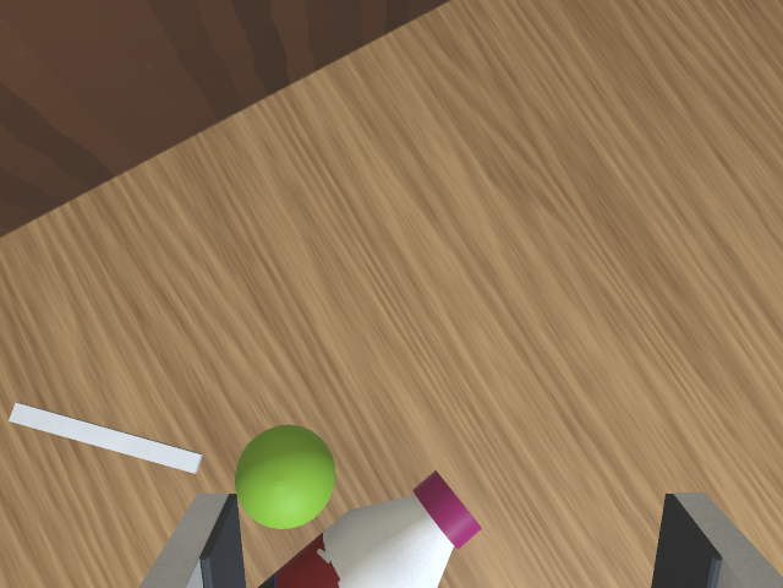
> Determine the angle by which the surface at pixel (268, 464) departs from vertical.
67°
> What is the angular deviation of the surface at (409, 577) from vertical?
61°
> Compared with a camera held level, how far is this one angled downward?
80°
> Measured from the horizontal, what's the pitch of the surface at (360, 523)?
64°
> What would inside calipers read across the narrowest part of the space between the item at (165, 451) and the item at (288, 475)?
2.6 cm
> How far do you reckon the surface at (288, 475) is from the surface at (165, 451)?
7.4 cm
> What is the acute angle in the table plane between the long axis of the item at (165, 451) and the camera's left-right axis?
15°
